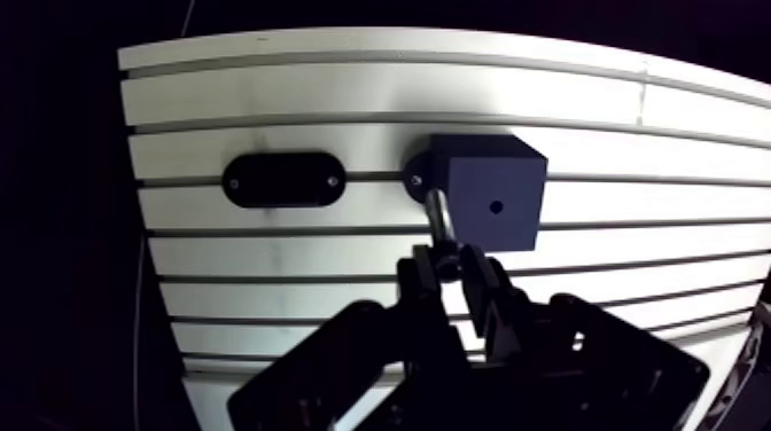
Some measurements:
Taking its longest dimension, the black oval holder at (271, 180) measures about 10.3 centimetres.
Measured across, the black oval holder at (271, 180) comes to 4.4 centimetres.
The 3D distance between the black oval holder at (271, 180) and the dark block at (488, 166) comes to 16.9 centimetres.
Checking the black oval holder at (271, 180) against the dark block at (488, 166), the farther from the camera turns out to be the black oval holder.
